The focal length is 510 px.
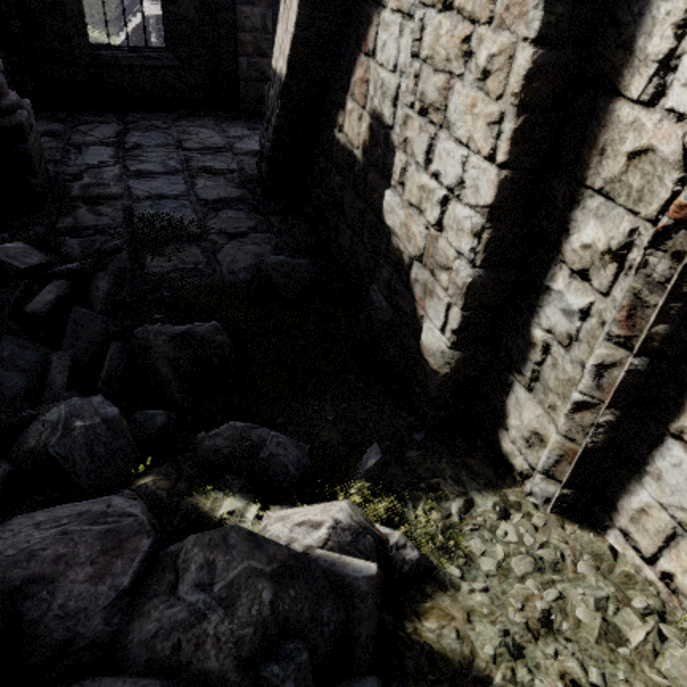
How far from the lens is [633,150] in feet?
7.63

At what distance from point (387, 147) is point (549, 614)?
12.8 feet

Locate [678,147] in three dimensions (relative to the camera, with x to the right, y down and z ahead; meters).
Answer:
(1.49, -0.88, 2.12)

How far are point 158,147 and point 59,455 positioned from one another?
7.99 metres

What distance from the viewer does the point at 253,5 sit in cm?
981

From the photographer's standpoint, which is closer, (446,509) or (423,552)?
(423,552)

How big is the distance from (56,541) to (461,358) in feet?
8.46

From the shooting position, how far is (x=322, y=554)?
2607 mm

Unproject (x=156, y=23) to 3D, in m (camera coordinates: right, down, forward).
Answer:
(-8.47, -14.61, 22.09)

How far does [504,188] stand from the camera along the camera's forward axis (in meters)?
2.84

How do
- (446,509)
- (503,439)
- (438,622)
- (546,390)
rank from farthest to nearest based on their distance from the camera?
(503,439), (446,509), (546,390), (438,622)

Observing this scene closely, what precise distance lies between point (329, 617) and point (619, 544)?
2.06m

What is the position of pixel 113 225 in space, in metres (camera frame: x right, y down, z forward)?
(-3.19, -1.68, 7.10)

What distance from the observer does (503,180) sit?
2.80 meters

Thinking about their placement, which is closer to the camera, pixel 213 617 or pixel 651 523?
pixel 213 617

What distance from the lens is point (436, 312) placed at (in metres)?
3.74

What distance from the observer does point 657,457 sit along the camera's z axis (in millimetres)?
2903

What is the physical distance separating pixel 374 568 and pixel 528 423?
5.21ft

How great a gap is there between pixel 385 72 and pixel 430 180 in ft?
5.57

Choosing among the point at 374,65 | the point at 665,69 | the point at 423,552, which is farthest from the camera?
the point at 374,65

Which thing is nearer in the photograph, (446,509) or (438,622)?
(438,622)

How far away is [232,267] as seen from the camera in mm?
6540

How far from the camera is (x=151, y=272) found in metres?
6.32
